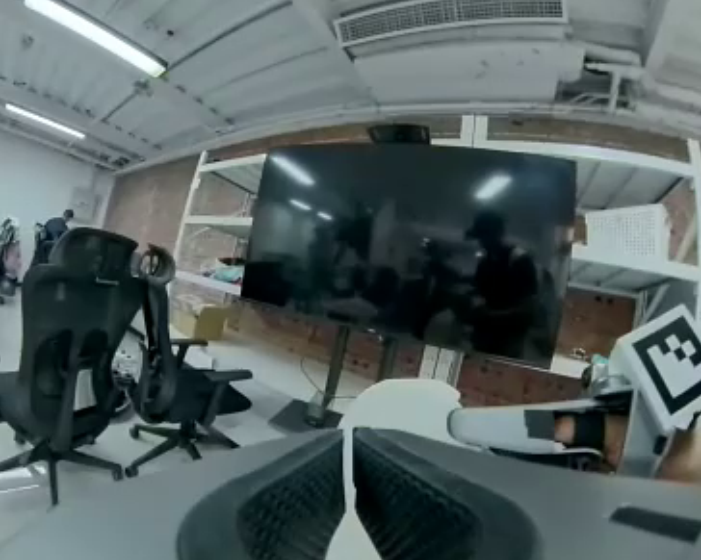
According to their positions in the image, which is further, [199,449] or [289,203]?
[199,449]

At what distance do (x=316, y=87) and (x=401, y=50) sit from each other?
113.9cm

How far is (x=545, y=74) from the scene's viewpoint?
1276 mm

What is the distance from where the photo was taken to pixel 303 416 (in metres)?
0.99

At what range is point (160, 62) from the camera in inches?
64.99

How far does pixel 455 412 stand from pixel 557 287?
0.82 meters

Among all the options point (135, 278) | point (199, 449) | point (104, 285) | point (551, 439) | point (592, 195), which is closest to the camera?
point (551, 439)

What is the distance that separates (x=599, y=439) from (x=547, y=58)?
1.89 metres

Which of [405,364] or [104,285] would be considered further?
[405,364]

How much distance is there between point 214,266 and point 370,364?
131.0 centimetres

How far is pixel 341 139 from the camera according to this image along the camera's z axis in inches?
92.33

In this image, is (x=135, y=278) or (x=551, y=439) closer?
(x=551, y=439)

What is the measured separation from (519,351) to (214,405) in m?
1.27

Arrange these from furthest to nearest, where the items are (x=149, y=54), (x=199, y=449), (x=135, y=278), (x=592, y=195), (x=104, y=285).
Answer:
(x=149, y=54), (x=199, y=449), (x=592, y=195), (x=135, y=278), (x=104, y=285)

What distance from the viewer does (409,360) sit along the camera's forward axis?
70.39 inches

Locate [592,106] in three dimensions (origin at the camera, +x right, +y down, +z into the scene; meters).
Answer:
(1.492, -1.093, 1.342)

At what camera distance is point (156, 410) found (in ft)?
3.49

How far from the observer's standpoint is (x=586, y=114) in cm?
139.1

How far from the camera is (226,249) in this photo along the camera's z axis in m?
2.78

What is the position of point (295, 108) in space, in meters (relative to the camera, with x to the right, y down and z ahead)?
(-0.566, -1.791, 2.760)

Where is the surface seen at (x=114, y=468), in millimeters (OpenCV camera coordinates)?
(-1073, 846, 941)

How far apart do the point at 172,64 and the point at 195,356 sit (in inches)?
105.41

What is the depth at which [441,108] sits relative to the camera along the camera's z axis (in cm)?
179.0
